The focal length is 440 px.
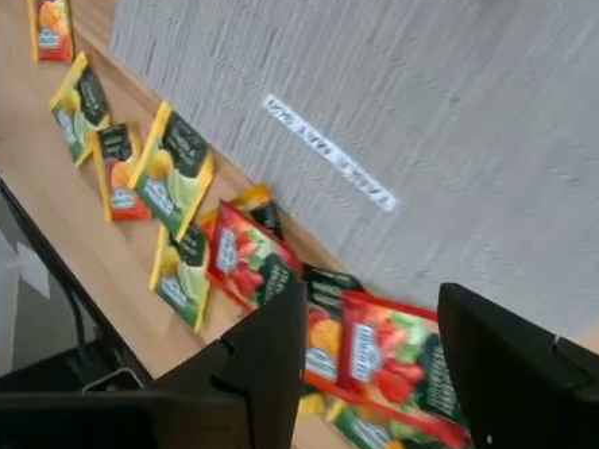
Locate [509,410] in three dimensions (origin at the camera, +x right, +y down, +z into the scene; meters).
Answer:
(0.035, 0.031, 0.070)

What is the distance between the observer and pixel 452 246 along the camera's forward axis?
0.663ft

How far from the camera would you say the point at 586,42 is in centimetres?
15.3

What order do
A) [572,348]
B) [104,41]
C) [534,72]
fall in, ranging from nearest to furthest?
[572,348], [534,72], [104,41]

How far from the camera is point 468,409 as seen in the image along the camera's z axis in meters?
0.086

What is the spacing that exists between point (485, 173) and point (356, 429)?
170 millimetres

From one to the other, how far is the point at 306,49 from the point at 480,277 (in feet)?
0.480

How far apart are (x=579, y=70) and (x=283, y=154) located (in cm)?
15.4

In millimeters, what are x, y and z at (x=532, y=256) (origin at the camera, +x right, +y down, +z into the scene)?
(100, 14, 179)

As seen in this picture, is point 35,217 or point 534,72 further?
point 35,217

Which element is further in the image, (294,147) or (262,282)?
(262,282)

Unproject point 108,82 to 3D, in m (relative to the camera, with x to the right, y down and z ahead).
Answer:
(-0.150, -0.112, 0.359)

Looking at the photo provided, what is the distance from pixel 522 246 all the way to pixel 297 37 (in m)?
0.156

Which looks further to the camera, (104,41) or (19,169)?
(19,169)

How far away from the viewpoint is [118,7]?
0.331 m

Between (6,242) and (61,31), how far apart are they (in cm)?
334.9

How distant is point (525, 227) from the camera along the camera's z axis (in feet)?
0.588

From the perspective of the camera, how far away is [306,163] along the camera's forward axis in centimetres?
24.8

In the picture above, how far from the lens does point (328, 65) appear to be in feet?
0.742

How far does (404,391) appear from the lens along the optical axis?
0.226 meters

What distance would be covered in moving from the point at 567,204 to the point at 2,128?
0.559 meters

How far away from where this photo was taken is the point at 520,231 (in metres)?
0.181

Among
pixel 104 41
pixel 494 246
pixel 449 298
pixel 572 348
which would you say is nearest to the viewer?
pixel 572 348
